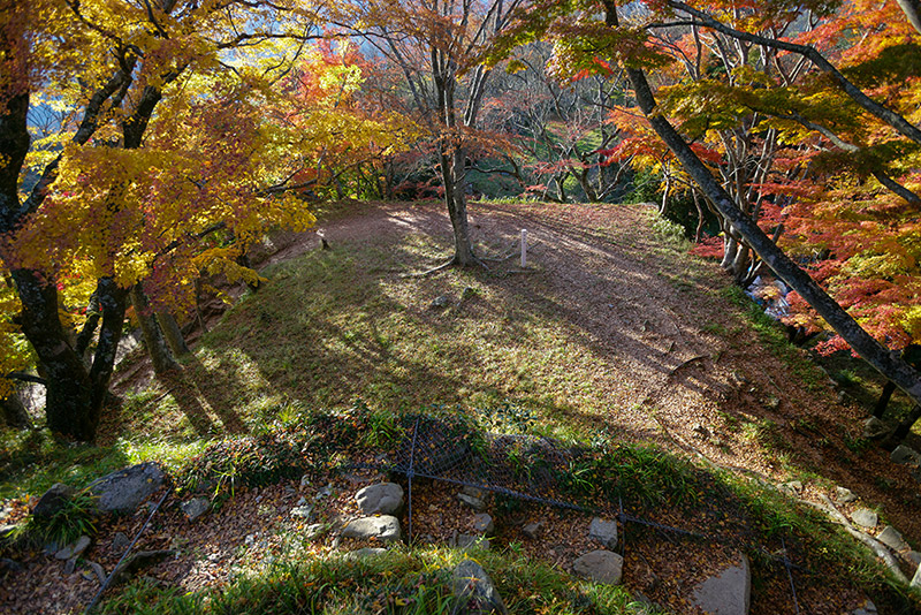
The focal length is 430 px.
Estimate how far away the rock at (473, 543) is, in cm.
370.2
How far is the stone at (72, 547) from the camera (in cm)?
338.3
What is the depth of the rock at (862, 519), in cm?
513.3
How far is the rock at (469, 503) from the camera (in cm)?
413.7
